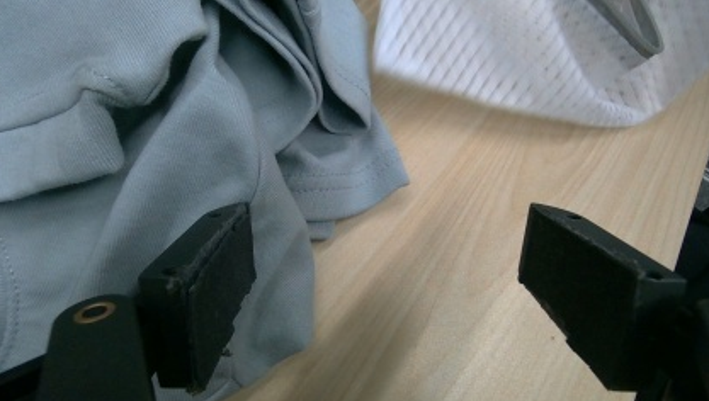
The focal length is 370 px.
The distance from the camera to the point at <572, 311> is 7.8 cm.
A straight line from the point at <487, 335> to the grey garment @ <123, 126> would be 13.6 cm long.
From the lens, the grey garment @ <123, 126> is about 9.9 cm away.
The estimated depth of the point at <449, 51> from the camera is 16.8 cm.
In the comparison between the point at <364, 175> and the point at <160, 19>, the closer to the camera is the point at <160, 19>.
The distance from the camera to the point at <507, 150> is 17.6 cm.
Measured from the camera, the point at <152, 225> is 8.4 cm away.
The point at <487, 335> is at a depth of 13.5 cm.
